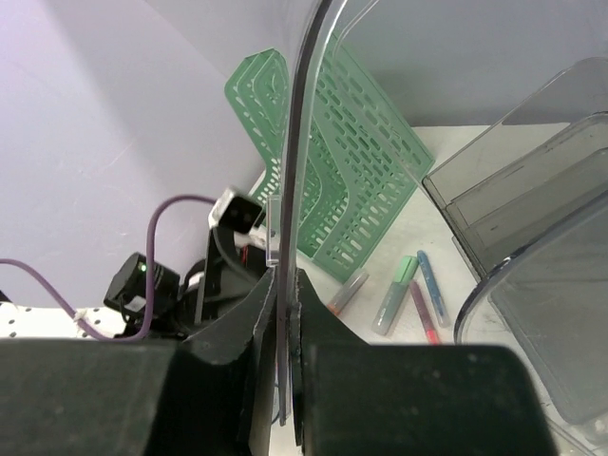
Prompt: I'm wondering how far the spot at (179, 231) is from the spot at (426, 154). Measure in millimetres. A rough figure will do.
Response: about 696 mm

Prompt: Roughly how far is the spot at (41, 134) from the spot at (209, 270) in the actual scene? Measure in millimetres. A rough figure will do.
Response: about 717 mm

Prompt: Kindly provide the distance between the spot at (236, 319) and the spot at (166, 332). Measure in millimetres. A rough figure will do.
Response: about 374 mm

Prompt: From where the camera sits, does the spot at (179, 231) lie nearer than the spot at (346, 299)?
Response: no

